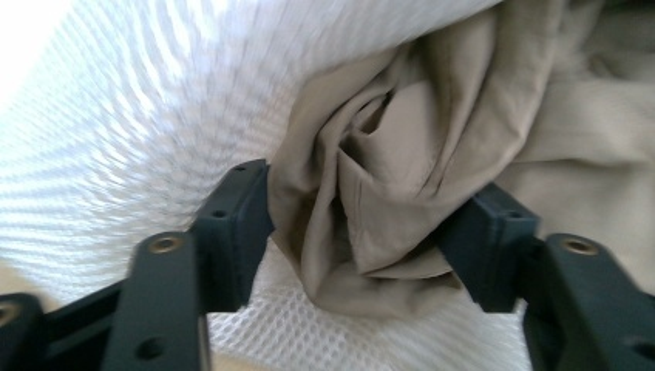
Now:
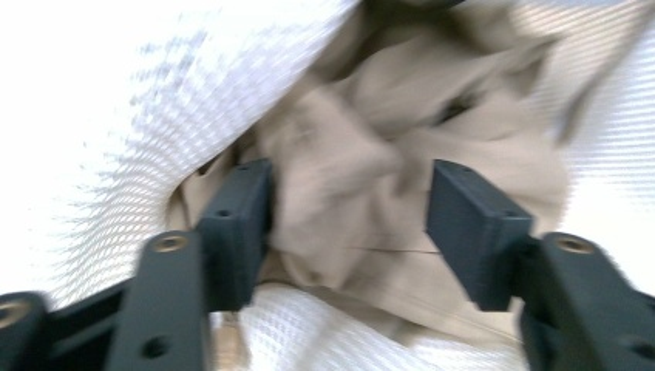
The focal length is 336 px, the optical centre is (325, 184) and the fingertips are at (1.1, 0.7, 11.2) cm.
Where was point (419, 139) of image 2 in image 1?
[577, 89]
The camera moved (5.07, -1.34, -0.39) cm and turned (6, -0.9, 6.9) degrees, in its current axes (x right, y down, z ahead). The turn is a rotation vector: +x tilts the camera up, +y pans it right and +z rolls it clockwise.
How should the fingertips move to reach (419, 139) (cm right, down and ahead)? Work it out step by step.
In image 1: (577, 89)
Lens distortion: small
Corrected for the turn = (577, 89) rotated by (-6, 0.9, -6.9) degrees = (567, 96)
Shift in x = 567 − 419 = 148 px
Pixels from centre = 567 − 325 = 242 px
Depth = (focal length × move right − pixels from centre × move ahead) ÷ shift = (336 × 5.07 − 242 × (-0.39)) ÷ 148 = (1703.52 − (-94.38)) ÷ 148 = 1797.9 ÷ 148 = 12.1 cm
Right of the camera = (x − centre x) × depth ÷ focal length = (419 − 325) × 12.1 ÷ 336 = 3.4 cm
Down from the camera = (y − centre y) × depth ÷ focal length = (139 − 184) × 12.1 ÷ 336 = -1.6 cm
From the fingertips = (right, down, depth) − fingertips = (3.4, -1.6, 12.1) − (1.1, 0.7, 11.2) = (2.3, -2.3, 0.9) cm
Is that point where the fingertips would close? no
